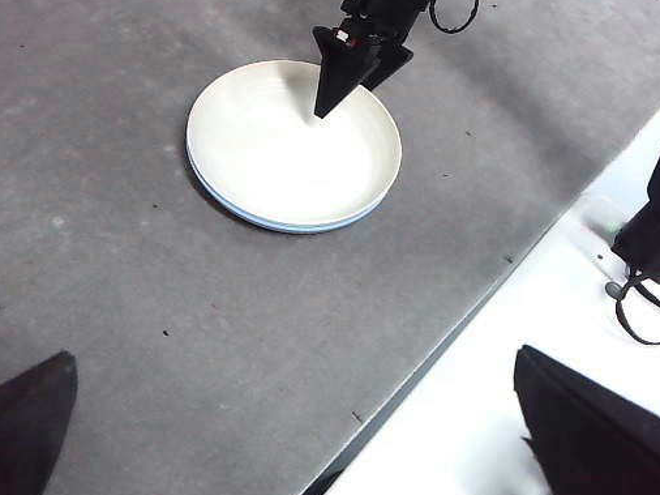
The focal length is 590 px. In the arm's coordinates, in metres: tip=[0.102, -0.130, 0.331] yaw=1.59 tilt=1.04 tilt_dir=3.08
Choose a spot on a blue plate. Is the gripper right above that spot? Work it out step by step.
Blue plate: pixel (262, 222)
Spot straight below the gripper: below the image
Offset right in the image: about 0.008 m
Offset up in the image: about 0.264 m
Image right, in the arm's axes = (cos(yaw), sin(yaw)) = (cos(1.59), sin(1.59)) = (-0.019, 1.000)
Image up, in the arm's axes = (-sin(yaw), cos(yaw)) = (-1.000, -0.019)
Move = offset right * image right + offset up * image up = 0.008 * (-0.019, 1.000) + 0.264 * (-1.000, -0.019) = (-0.264, 0.003) m
New position = tip + move = (0.102, -0.130) + (-0.264, 0.003) = (-0.162, -0.127) m
Length of the move = sqrt((-0.264)^2 + 0.003^2) = 0.264 m
Lined up (within 0.02 m)? 0.264 >= 0.02, so no
